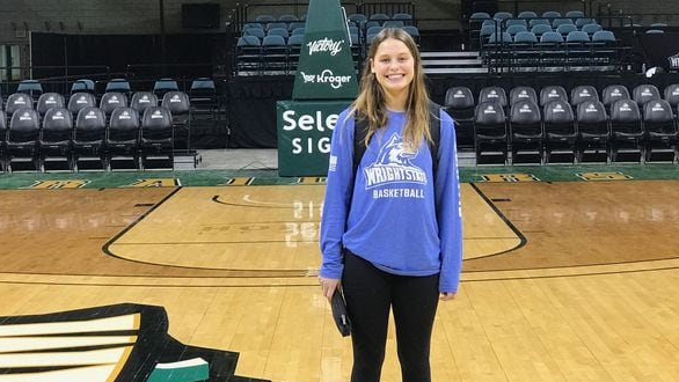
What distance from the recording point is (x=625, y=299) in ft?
20.6

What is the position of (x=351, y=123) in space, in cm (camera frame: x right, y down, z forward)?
(4, -23, 334)

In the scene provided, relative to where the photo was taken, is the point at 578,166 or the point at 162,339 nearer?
the point at 162,339

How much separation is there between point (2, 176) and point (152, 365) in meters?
8.86

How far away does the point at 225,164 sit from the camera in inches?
561

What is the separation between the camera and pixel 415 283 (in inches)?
130

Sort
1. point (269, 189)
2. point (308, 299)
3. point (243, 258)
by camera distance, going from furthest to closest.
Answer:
point (269, 189) → point (243, 258) → point (308, 299)

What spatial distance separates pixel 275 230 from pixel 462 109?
21.3 ft

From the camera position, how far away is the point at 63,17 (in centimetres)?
2311

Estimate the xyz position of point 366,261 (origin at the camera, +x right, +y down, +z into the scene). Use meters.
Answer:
(0.09, 0.23, 3.29)

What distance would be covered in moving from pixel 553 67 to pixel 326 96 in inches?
248

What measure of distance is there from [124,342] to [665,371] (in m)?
2.82

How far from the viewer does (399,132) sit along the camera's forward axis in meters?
3.31

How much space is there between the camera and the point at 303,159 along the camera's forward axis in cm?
1173

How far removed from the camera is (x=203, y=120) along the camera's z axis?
16.6m

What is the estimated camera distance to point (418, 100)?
11.0ft

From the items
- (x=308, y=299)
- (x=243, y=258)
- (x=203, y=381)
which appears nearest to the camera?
(x=203, y=381)

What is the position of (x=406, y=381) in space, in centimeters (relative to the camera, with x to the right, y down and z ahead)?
(23, 66, 345)

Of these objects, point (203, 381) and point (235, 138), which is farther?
point (235, 138)

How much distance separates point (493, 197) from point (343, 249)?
7548 millimetres

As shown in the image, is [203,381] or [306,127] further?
[306,127]

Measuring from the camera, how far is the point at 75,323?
232 inches

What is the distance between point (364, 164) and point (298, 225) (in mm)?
5922
